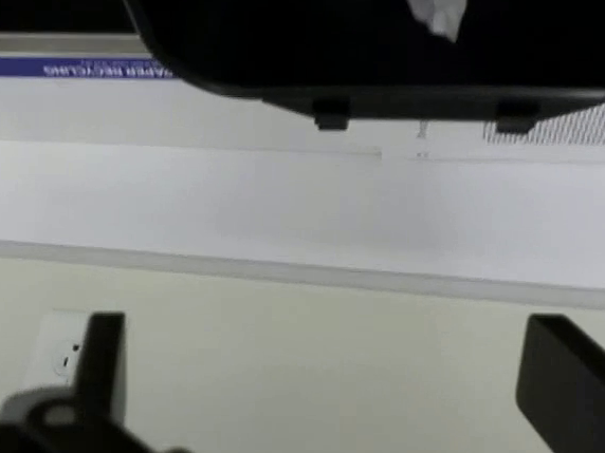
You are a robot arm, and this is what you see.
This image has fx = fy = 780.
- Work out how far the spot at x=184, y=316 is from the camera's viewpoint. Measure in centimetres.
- 63.6 cm
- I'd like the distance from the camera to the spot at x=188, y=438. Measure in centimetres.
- 59.0 cm
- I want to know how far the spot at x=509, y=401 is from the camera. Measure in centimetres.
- 59.2 cm
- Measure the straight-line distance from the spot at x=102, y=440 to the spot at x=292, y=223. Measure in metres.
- 0.546 m
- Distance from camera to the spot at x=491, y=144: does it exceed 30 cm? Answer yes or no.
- Yes
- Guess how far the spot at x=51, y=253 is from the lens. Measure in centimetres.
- 66.3 cm
